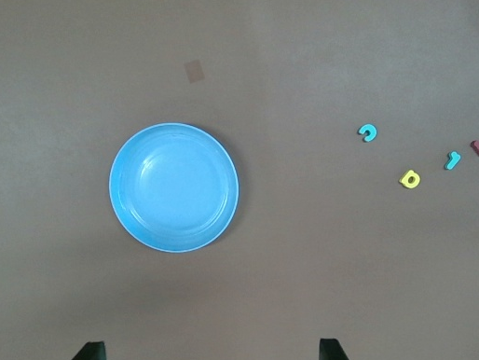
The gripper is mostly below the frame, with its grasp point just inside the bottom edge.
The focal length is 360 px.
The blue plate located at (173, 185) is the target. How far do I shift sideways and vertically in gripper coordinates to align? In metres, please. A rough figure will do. 0.09 m to the left, 0.07 m up.
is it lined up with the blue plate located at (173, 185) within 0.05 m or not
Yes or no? No.
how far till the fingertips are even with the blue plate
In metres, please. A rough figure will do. Roughly 0.41 m.
